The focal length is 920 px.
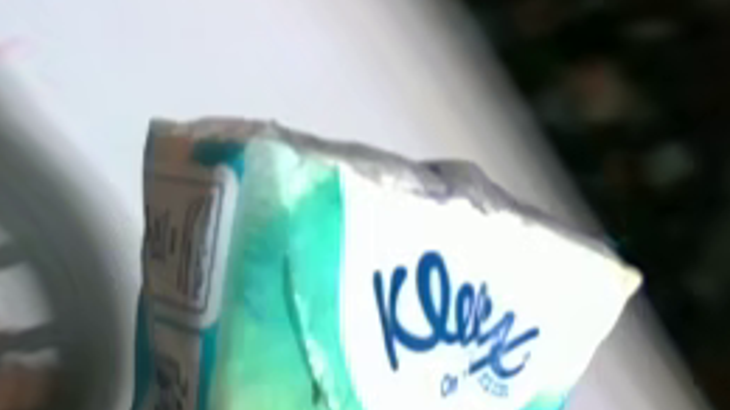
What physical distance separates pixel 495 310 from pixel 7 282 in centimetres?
29.1

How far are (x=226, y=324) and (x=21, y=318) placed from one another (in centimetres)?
29.9

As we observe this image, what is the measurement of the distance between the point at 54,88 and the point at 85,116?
23 millimetres

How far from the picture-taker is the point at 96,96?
502mm

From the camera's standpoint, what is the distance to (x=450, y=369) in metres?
0.081

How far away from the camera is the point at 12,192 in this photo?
1.102ft

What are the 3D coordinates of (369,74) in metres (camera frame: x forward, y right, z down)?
(0.513, 0.000, -0.071)

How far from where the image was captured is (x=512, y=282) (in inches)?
3.41

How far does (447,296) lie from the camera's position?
0.079m

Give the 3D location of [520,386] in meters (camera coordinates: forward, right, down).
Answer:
(0.091, 0.015, 0.018)

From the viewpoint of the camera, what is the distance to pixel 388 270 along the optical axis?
2.87 inches

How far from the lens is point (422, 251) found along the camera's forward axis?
7.6 centimetres

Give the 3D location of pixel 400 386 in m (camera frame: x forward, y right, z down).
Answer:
(0.074, 0.003, 0.015)

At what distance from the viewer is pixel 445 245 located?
3.06 inches

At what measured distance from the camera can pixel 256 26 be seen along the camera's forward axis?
0.496 metres
